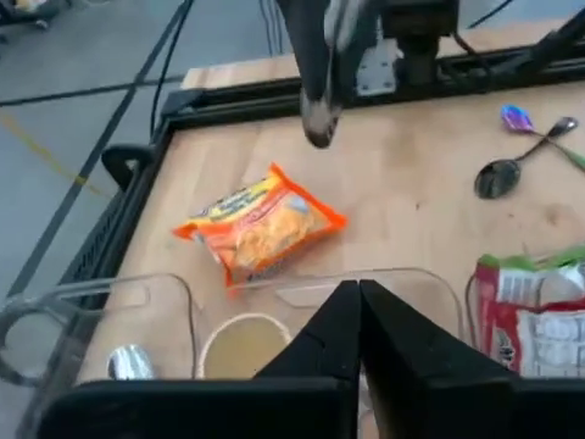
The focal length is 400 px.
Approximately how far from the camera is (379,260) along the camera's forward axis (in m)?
0.38

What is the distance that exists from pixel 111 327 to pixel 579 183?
0.50 metres

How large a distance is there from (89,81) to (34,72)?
600mm

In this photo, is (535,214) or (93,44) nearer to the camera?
(535,214)

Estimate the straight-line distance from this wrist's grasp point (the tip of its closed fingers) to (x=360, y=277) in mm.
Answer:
274

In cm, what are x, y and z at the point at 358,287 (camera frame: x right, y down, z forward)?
(1.7, 1.7, 9.9)

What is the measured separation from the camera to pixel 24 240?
5.986ft

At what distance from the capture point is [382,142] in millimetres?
489

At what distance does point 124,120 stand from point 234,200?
2.16 metres

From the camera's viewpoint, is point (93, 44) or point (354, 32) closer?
point (354, 32)

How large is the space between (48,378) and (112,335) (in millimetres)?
60

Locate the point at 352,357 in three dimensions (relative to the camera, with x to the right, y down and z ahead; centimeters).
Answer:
(1.0, 2.3, 6.3)

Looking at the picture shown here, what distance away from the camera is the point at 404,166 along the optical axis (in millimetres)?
455

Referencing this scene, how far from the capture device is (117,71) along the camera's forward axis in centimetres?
272.2

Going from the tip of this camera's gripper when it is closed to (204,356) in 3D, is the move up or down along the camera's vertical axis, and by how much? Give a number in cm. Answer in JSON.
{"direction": "down", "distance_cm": 6.0}

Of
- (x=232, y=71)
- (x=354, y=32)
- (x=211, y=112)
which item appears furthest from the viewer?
(x=232, y=71)

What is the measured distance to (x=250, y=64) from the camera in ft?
2.19

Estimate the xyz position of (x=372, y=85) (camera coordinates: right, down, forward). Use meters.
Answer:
(0.110, -0.182, 0.535)

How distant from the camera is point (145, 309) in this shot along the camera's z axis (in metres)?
0.41

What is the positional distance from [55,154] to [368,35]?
2512mm

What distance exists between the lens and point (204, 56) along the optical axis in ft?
8.53

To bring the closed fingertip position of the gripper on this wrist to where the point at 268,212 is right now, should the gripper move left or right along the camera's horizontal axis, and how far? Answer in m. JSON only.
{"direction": "left", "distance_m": 0.040}

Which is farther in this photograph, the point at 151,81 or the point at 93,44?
the point at 93,44

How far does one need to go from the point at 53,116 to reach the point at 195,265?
259.9 cm

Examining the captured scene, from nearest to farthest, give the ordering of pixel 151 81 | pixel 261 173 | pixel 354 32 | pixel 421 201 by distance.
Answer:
pixel 354 32 → pixel 421 201 → pixel 261 173 → pixel 151 81

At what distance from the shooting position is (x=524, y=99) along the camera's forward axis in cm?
48.2

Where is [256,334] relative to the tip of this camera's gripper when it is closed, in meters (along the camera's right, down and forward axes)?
(-0.039, 0.050, 0.132)
